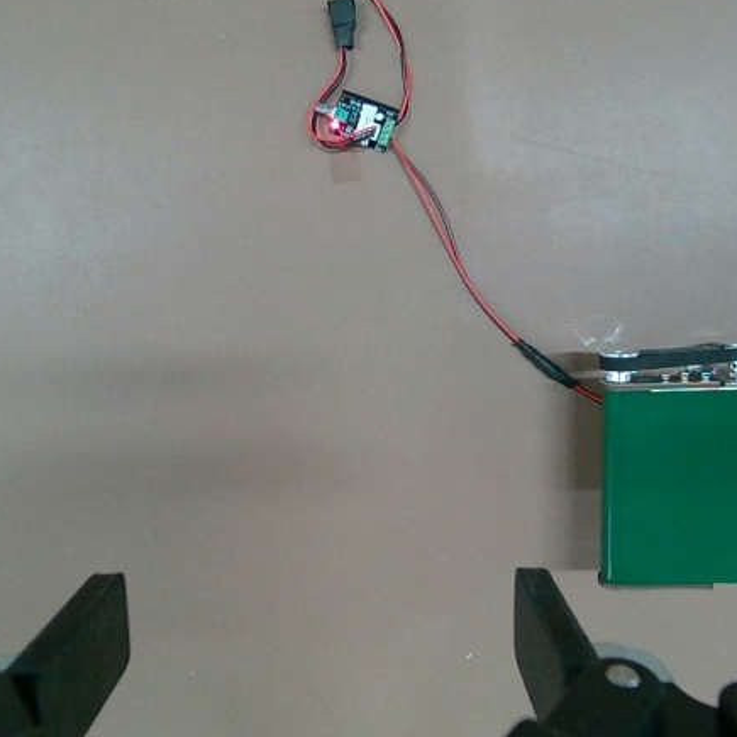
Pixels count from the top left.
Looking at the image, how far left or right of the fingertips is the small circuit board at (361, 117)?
Right: 0.6 cm.
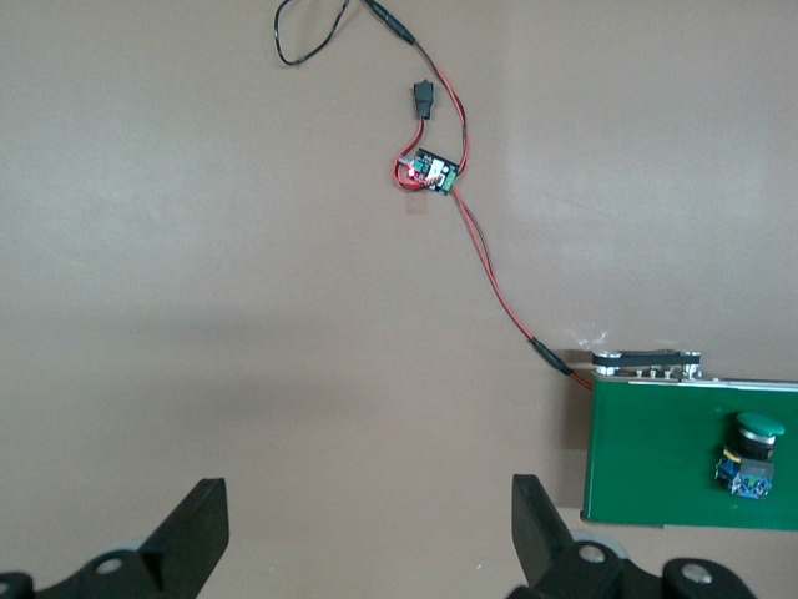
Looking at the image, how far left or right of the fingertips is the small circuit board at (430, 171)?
Right: 4.0 cm.
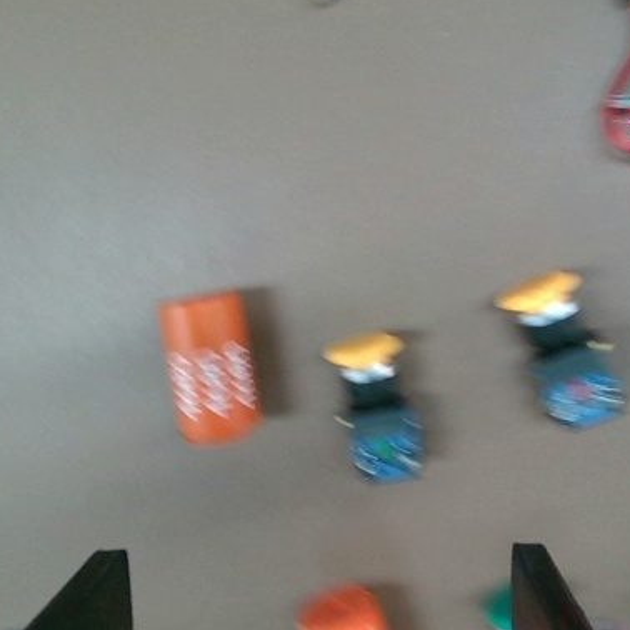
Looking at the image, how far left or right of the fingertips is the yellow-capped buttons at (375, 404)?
Right: 1.6 cm.
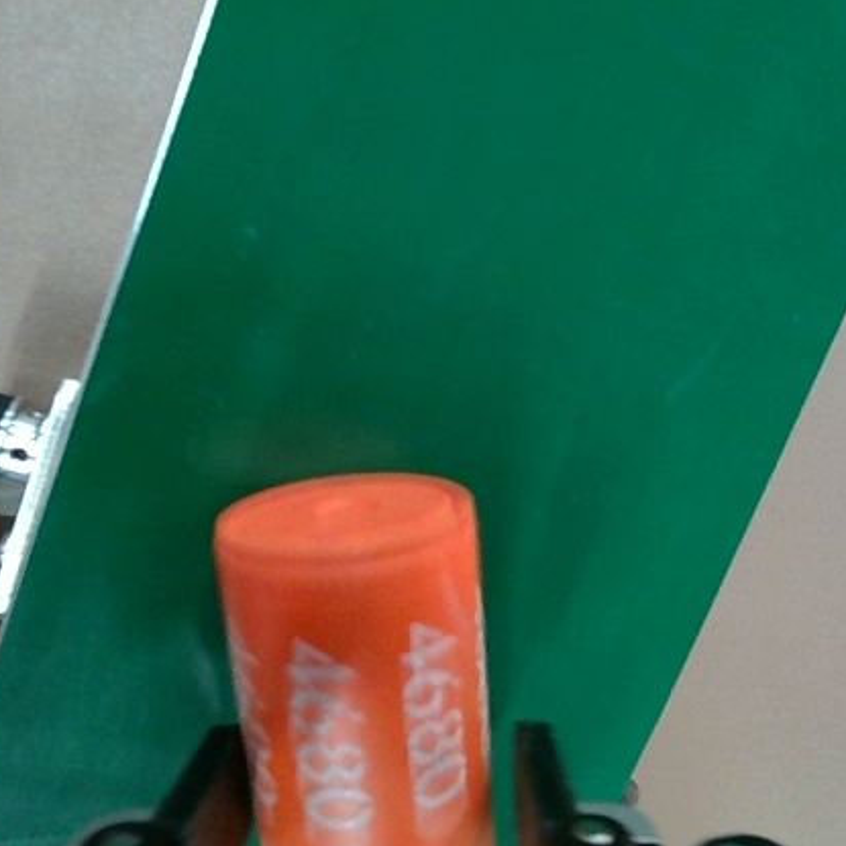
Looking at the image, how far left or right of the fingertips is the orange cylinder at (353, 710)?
Left: 0.2 cm.
